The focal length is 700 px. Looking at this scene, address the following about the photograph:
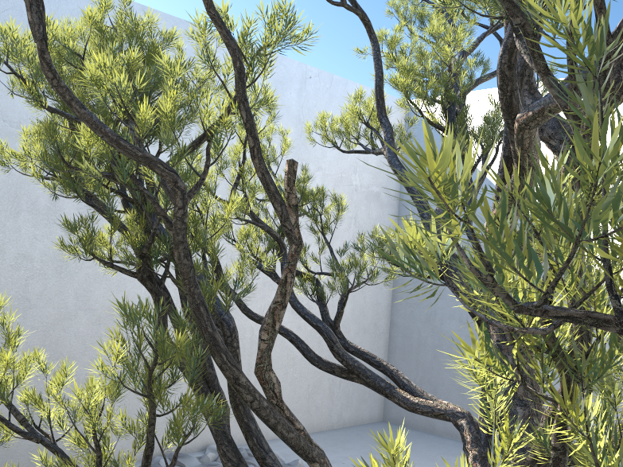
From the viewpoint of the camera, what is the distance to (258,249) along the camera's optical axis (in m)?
1.99

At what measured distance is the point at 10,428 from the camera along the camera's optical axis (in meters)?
1.07

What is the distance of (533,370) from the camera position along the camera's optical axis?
1773 millimetres

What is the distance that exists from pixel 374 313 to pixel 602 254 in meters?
5.66

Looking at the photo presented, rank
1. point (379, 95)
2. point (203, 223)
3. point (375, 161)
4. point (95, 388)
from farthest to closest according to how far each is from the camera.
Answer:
1. point (375, 161)
2. point (379, 95)
3. point (203, 223)
4. point (95, 388)

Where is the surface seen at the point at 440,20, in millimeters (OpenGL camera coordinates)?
(457, 753, -2558)

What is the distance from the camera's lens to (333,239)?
5485 mm

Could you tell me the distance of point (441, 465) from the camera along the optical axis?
4.66m

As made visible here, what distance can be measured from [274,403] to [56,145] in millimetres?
659

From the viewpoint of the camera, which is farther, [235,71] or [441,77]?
[441,77]

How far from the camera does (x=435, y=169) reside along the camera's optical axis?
252mm

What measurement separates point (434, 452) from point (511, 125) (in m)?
4.13

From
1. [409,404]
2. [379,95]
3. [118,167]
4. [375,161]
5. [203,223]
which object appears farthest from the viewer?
[375,161]

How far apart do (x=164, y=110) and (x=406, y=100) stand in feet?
4.52

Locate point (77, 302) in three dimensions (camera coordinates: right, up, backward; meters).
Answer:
(-1.33, -0.39, -3.97)

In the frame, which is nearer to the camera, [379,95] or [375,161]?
[379,95]

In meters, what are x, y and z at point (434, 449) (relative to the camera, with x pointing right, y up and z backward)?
(0.91, -1.59, -5.11)

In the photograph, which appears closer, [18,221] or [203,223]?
[203,223]

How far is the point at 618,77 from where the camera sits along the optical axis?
1.53 meters

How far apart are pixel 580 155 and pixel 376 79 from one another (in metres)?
1.82

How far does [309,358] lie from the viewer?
1919 mm

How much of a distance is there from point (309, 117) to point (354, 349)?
3468 millimetres

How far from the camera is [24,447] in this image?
375 centimetres
